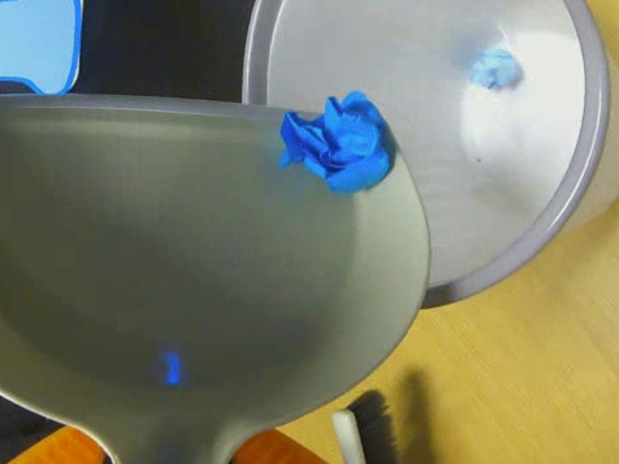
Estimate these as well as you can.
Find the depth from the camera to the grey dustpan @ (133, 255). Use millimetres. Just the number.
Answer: 137
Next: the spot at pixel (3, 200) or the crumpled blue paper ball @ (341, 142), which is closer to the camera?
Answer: spot at pixel (3, 200)
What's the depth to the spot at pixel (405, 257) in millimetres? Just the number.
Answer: 149
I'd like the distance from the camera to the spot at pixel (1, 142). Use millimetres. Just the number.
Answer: 128
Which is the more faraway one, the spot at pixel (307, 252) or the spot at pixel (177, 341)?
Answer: spot at pixel (307, 252)
